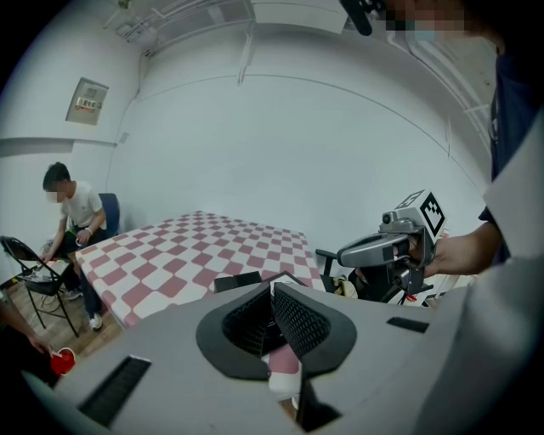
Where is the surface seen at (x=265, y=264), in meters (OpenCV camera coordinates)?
(-0.025, 0.205, 0.542)

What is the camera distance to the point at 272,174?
1008 millimetres

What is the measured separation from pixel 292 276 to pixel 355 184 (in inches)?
36.50

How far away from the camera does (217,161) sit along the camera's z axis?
1.035m

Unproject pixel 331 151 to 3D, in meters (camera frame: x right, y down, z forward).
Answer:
(0.481, -0.536, 0.909)

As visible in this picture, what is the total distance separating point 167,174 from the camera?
43.74 inches

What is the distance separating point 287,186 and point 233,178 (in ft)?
1.539

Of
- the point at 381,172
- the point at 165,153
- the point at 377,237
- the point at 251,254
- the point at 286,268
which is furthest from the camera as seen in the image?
the point at 165,153

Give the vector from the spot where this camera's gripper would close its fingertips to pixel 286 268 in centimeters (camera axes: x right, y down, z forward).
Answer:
(5.7, 16.9, 43.3)

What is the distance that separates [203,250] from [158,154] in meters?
1.390

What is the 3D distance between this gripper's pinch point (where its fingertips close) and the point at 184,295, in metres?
0.360

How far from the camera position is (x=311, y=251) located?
1.100 m

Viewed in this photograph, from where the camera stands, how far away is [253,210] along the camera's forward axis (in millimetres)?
1093

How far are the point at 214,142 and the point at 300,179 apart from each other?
32.73 inches

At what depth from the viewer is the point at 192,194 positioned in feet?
3.704

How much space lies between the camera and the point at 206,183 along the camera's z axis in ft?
3.573

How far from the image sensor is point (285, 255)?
2.153ft

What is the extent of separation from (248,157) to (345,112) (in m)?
0.928

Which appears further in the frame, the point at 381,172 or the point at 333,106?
the point at 381,172

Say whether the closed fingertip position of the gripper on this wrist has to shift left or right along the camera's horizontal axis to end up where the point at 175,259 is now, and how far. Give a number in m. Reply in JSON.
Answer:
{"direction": "left", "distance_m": 0.389}

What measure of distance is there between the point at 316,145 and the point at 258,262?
95.4 centimetres

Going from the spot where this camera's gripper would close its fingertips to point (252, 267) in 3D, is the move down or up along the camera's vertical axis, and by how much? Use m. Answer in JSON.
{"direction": "down", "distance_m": 0.151}

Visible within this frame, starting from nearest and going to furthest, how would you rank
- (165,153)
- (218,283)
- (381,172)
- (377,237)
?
1. (377,237)
2. (218,283)
3. (381,172)
4. (165,153)

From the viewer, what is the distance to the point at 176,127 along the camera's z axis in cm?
99.2

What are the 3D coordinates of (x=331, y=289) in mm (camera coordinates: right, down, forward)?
(471, 556, 866)

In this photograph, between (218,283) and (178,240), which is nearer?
(218,283)
